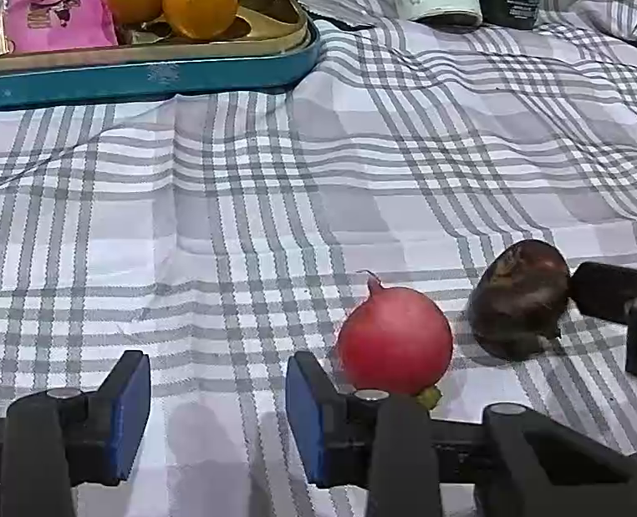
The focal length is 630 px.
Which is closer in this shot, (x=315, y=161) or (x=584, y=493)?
(x=584, y=493)

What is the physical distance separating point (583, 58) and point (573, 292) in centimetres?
31.1

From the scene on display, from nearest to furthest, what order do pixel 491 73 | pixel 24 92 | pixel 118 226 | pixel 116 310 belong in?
1. pixel 116 310
2. pixel 118 226
3. pixel 24 92
4. pixel 491 73

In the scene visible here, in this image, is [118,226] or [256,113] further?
[256,113]

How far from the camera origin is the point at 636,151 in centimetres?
34.4

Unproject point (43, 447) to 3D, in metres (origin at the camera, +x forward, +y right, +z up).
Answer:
(0.080, -0.038, -0.028)

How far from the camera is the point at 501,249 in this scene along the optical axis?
0.862 feet

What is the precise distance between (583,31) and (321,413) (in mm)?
480

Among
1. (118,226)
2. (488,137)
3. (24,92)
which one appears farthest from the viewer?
(488,137)

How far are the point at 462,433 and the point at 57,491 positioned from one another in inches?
2.57

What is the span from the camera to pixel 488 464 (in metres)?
0.094

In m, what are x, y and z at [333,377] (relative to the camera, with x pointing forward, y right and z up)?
(0.205, 0.005, -0.039)

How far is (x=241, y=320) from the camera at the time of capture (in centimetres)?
21.7

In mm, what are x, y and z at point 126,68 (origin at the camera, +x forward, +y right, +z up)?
(296, -96, 97)

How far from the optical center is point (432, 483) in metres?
0.079

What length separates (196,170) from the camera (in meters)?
0.271

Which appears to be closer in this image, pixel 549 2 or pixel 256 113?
pixel 256 113

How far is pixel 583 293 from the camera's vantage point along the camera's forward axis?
7.83 inches

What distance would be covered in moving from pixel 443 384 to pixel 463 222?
0.296ft

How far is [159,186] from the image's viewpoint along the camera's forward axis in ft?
0.850

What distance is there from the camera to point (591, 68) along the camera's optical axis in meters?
0.413

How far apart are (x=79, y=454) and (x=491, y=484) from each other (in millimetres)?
67

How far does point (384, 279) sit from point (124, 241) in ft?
0.333
